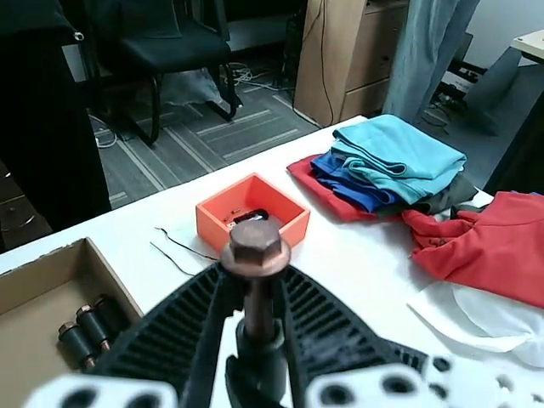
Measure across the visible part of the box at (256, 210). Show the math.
True span ≈ 13.1 cm
Endpoints: (197, 214), (305, 208)
Apparent span = √((305 - 197)² + (214 - 208)²) = 108 px
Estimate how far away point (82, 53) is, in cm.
161.7
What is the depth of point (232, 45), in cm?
215.0
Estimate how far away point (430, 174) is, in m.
0.55
